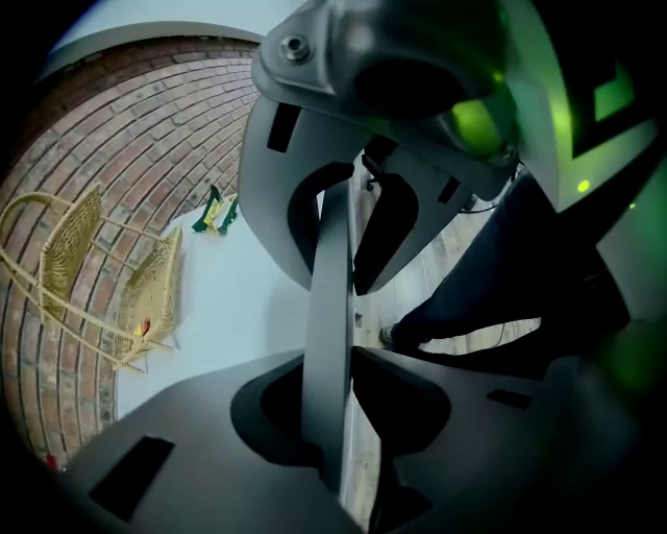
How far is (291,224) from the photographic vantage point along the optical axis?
0.085 meters

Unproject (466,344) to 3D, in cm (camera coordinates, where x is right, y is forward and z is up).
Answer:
(78.2, 73.2, -44.5)

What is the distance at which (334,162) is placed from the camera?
0.060 metres

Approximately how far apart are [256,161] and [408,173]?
6.9cm

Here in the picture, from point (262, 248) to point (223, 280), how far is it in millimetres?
77

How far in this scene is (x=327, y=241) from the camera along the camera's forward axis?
7.4 cm

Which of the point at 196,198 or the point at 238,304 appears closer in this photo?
the point at 238,304

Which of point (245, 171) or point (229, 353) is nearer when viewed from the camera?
point (245, 171)

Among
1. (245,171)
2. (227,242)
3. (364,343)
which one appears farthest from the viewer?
(364,343)

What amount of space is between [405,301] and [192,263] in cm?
97.7

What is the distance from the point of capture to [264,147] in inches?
2.10

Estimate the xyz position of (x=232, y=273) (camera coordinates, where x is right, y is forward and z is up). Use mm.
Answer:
(-152, 210, -5)

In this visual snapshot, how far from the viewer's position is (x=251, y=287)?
7.63 inches

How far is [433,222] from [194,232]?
44.3 cm

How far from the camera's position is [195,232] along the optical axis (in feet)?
0.949

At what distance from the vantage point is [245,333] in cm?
16.6

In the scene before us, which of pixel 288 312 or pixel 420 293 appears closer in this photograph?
pixel 288 312

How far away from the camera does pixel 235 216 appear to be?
267mm

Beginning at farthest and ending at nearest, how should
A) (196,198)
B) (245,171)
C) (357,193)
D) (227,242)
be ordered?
(357,193) > (196,198) > (227,242) > (245,171)

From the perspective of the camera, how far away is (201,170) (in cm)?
48.2

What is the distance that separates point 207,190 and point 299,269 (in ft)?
2.507

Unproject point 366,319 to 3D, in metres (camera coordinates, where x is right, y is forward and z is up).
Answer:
(0.179, 0.887, -0.288)

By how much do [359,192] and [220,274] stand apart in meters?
1.452
